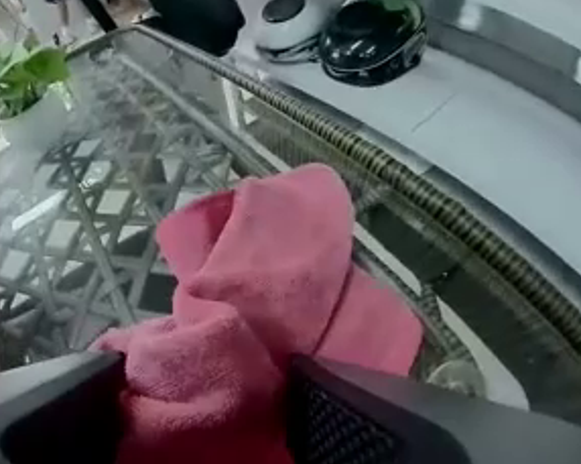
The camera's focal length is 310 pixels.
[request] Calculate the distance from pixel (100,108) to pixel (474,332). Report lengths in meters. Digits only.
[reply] 0.337
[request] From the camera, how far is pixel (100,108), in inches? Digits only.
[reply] 9.8
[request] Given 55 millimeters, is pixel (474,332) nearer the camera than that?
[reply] nope
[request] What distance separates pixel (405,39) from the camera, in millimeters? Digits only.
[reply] 970
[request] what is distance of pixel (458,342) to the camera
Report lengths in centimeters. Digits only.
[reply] 13.1
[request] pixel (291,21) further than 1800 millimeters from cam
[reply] nope
